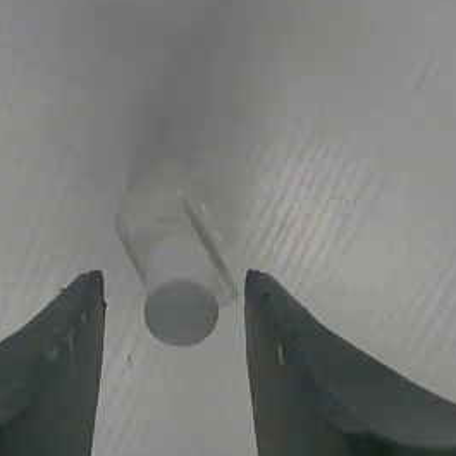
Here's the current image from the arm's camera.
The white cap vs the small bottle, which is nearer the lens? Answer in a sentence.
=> Looking at the white cap and the small bottle, what sits nearer the lens is the white cap.
